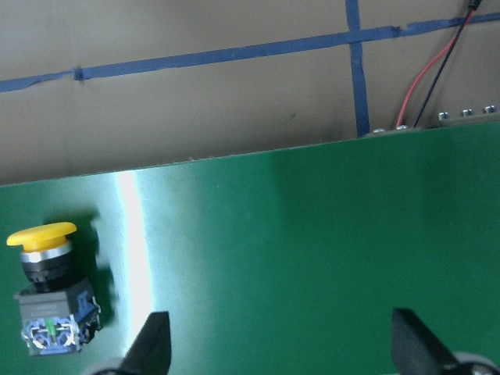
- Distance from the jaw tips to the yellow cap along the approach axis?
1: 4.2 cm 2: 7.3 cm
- 2
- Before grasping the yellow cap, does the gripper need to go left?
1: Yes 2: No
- 1
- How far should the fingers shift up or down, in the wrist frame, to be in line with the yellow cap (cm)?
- Up: 2.0 cm.
